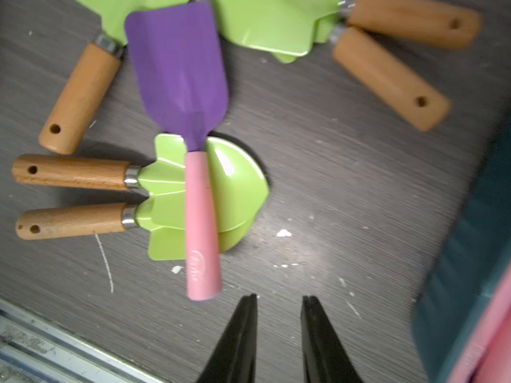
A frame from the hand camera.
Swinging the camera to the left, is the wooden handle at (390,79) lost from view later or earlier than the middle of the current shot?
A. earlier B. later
A.

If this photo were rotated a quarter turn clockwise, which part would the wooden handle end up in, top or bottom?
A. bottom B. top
A.

